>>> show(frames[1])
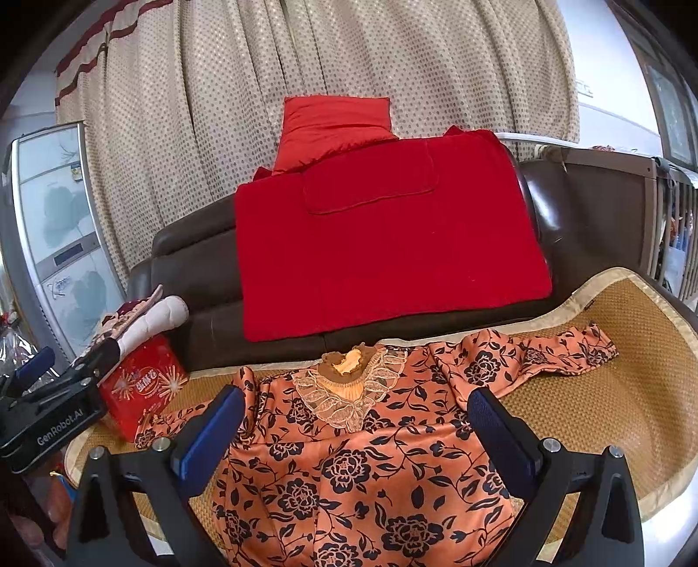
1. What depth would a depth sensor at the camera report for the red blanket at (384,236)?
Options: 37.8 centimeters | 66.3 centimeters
66.3 centimeters
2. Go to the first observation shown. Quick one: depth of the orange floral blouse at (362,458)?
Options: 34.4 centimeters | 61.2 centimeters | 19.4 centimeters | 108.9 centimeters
34.4 centimeters
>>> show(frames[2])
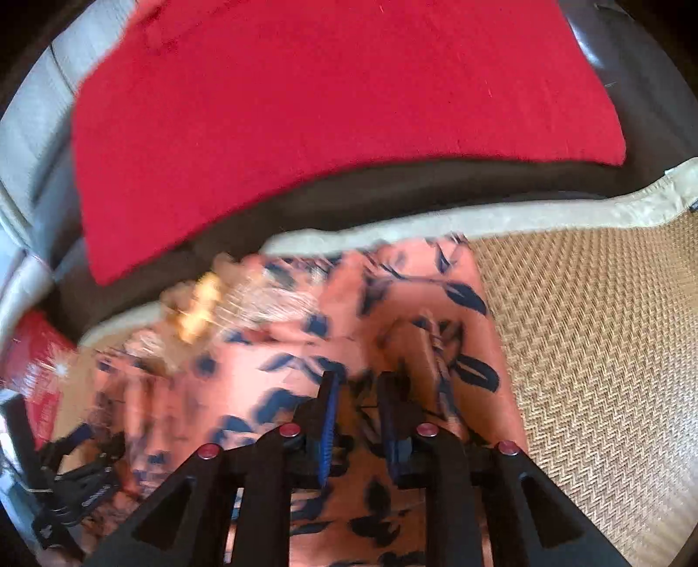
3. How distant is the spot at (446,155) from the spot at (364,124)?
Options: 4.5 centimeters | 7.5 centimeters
7.5 centimeters
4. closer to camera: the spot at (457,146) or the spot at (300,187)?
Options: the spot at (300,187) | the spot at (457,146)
the spot at (457,146)
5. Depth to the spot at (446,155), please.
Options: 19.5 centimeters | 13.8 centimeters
19.5 centimeters
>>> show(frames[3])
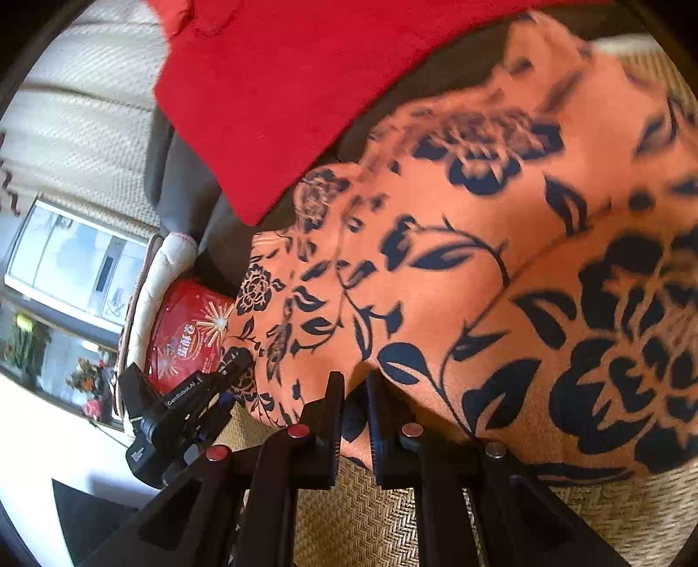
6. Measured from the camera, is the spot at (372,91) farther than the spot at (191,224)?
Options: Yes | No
No
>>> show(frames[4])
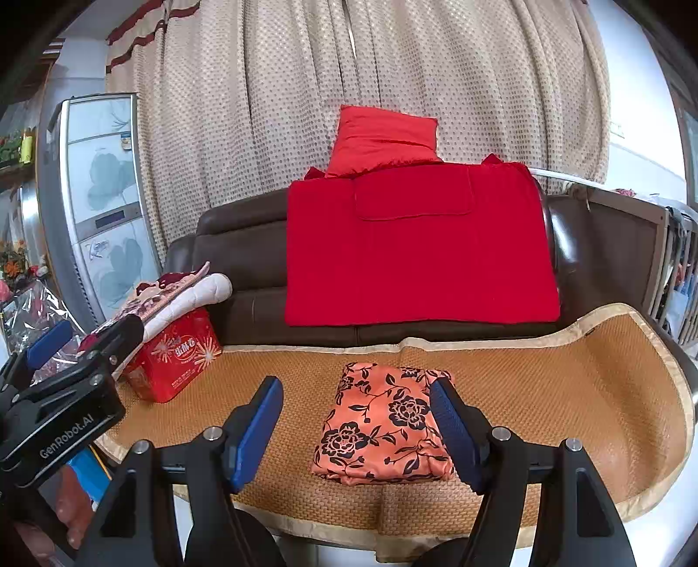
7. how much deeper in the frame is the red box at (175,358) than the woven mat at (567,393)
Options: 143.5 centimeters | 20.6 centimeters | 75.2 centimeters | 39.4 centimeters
20.6 centimeters
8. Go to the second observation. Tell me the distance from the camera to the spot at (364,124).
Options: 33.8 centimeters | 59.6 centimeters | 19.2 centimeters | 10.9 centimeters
19.2 centimeters
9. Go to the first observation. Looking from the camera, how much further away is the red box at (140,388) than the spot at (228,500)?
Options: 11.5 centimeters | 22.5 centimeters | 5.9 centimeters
22.5 centimeters
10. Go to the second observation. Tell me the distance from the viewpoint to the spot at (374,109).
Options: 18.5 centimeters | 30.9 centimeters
18.5 centimeters
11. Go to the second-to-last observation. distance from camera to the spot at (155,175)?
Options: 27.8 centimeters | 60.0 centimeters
60.0 centimeters
